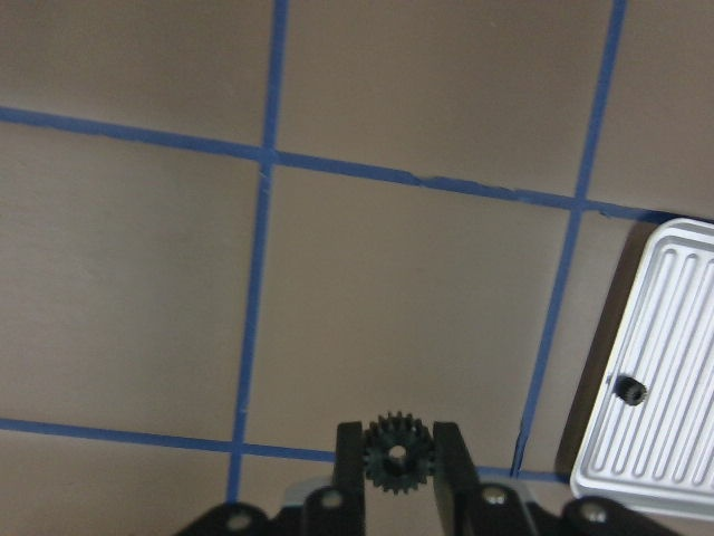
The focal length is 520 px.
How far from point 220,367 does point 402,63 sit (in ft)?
0.884

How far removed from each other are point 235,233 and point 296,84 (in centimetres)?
11.7

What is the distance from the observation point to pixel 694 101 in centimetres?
38.7

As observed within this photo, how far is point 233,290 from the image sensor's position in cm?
39.9

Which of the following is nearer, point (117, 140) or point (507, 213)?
point (117, 140)

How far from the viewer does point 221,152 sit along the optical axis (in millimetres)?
374

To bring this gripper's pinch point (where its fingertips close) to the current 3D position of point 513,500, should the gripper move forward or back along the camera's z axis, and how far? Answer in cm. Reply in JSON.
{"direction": "back", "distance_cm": 4.8}

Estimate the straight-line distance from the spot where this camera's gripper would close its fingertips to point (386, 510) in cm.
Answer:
33.5

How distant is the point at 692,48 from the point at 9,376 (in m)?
0.574

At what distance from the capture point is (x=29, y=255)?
1.257 feet

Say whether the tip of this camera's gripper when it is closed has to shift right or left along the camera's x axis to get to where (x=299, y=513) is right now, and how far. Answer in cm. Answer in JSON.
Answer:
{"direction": "left", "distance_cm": 2.5}

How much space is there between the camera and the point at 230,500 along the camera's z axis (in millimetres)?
444

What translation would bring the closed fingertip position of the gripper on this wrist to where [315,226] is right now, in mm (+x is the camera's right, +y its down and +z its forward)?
(-45, -89, 231)

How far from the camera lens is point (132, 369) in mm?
410

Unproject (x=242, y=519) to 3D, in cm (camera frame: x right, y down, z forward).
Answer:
(-2.4, 5.1, 10.4)

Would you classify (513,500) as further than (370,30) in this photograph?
No

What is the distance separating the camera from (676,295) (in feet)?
1.385

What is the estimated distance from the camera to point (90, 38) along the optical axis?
35.1 centimetres

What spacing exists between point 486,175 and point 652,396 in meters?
0.243

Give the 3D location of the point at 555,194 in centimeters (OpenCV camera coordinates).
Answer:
(15.0, -5.6, 39.7)

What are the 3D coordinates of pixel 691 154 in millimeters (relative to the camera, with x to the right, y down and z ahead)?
(254, -87, 396)

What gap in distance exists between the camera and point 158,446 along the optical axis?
0.427 m

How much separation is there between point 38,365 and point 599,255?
450 mm

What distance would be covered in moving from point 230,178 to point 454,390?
0.809 ft

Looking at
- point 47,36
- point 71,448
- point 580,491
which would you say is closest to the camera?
point 47,36

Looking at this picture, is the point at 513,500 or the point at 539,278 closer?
the point at 513,500

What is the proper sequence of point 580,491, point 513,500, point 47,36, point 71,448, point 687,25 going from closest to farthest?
1. point 513,500
2. point 47,36
3. point 687,25
4. point 71,448
5. point 580,491
